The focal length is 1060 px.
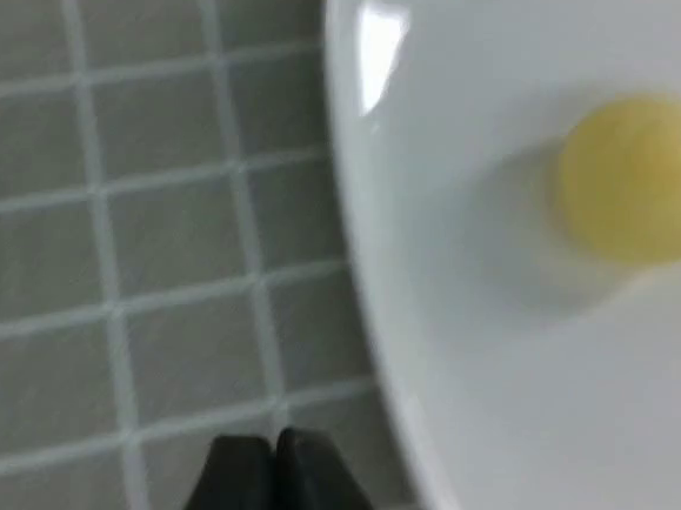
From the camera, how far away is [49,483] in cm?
32.0

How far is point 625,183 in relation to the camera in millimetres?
348

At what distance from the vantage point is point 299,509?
0.097 m

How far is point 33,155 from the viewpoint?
13.91 inches

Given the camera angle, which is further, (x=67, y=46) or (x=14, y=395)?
(x=67, y=46)

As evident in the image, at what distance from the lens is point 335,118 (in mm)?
359

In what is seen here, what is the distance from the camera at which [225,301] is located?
35.3 centimetres

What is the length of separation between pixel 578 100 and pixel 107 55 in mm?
171

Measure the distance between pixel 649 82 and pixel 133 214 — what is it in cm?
19.6

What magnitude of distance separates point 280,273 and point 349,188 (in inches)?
1.46

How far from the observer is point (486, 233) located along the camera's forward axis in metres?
0.373

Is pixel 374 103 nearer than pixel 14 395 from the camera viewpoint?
No

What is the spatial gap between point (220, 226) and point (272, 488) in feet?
0.867

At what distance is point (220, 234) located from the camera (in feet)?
1.182

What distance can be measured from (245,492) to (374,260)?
259 millimetres

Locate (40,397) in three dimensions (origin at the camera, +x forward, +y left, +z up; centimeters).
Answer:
(32.8, 9.4, -4.5)

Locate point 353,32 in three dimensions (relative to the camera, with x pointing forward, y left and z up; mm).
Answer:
(374, -4, 78)

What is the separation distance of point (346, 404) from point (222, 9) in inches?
5.94

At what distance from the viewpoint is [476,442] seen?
349mm

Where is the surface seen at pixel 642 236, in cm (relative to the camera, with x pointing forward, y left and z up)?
(34.8, -9.4, 0.6)
